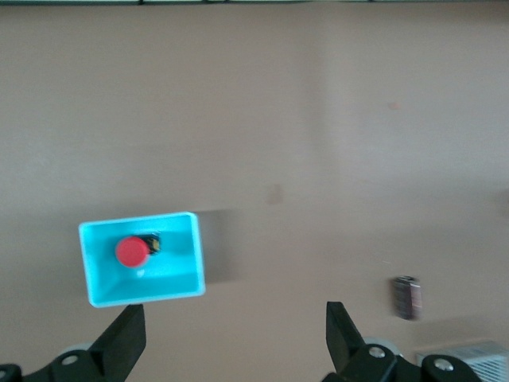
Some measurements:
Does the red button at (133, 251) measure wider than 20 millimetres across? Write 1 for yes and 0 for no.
1
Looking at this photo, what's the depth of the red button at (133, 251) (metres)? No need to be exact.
Roughly 0.40 metres.
